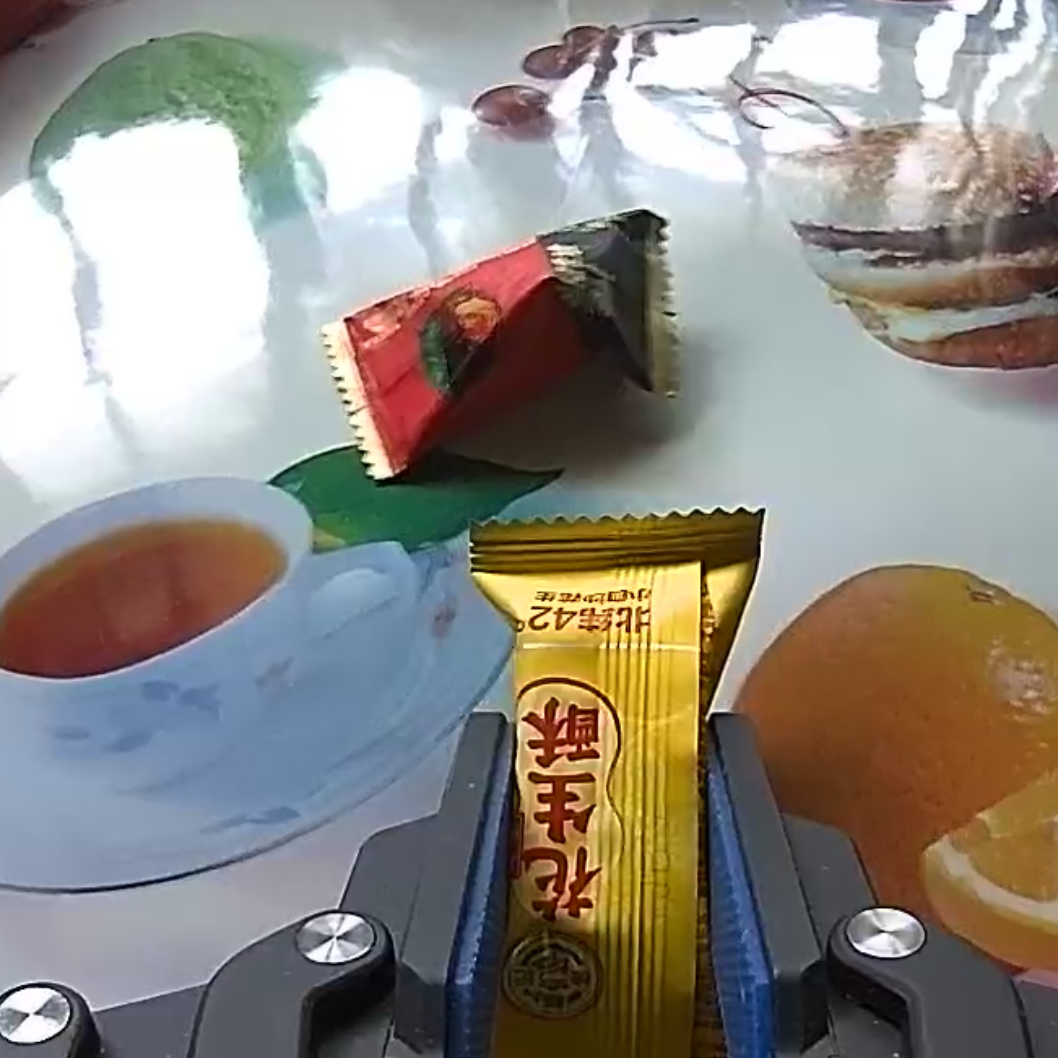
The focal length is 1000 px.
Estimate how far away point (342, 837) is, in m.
0.125
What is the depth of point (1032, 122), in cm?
23.9
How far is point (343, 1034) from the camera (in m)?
0.071
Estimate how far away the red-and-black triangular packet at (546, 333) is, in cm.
17.7
